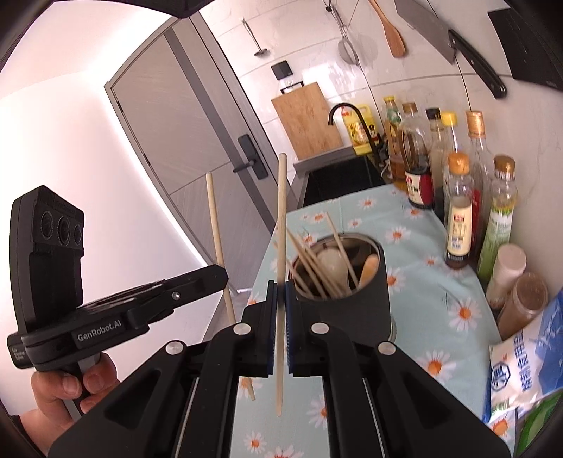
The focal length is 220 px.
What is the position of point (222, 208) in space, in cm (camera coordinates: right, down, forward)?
(-38.5, -17.7, 143.9)

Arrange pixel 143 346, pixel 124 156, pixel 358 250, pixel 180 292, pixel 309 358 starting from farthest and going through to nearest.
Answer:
1. pixel 124 156
2. pixel 143 346
3. pixel 358 250
4. pixel 180 292
5. pixel 309 358

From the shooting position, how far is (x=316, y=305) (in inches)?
7.74

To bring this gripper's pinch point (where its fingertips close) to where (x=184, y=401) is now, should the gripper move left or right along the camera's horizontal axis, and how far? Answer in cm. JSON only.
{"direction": "left", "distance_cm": 3.2}

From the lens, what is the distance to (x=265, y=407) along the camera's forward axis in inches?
9.88

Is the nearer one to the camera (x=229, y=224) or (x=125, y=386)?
(x=125, y=386)

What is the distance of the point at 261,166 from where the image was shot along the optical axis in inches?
47.51

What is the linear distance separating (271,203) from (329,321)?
46.53 inches

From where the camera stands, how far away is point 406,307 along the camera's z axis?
0.964 feet

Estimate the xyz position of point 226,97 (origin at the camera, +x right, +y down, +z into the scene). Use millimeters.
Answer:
(-290, -750, 994)

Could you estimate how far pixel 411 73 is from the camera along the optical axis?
0.353 m

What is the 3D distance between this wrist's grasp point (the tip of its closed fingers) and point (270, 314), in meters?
0.040

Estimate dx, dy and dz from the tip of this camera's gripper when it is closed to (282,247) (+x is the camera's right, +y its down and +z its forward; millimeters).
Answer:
(1, -29, 0)

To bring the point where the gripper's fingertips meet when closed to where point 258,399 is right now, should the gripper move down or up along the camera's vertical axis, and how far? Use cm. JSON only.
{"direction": "down", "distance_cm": 22.4}

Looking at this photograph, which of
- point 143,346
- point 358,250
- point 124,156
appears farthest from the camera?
point 124,156

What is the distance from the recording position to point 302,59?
80.3 centimetres

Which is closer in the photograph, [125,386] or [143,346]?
[125,386]

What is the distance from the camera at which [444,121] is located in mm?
246

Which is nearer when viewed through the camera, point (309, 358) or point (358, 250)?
point (309, 358)

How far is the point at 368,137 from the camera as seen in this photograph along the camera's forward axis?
84.8 cm

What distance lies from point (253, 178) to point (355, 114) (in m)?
0.691

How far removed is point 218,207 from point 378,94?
3.916 feet

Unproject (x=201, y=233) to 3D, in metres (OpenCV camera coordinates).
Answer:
(-0.605, -0.004, 1.603)

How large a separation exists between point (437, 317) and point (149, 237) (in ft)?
5.311

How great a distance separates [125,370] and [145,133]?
1576mm

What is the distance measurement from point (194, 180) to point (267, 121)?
0.637 m

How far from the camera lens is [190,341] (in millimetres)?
1435
